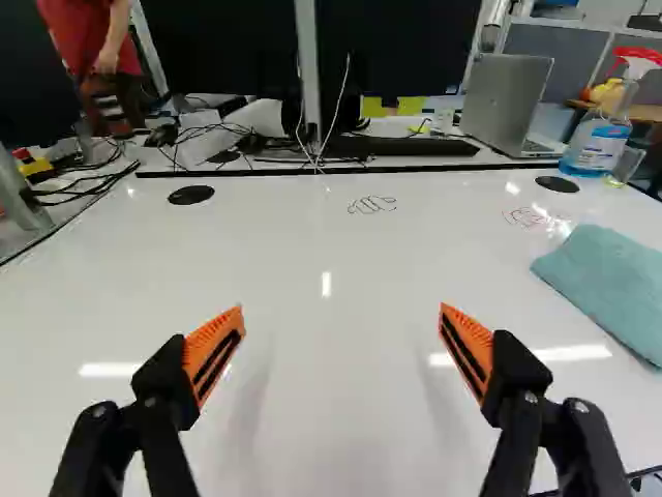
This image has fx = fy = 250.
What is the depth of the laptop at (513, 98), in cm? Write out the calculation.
Physical size ≈ 26.2 cm
Opposite edges: (513, 55), (513, 156)
Size in pixels = 156 - 55 = 101 px
Distance = focal length · physical size / size in pixels = 250 · 26.2 / 101 = 64.9 cm
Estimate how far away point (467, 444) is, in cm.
19.0
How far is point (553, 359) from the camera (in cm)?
24.8
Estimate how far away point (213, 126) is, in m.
0.61
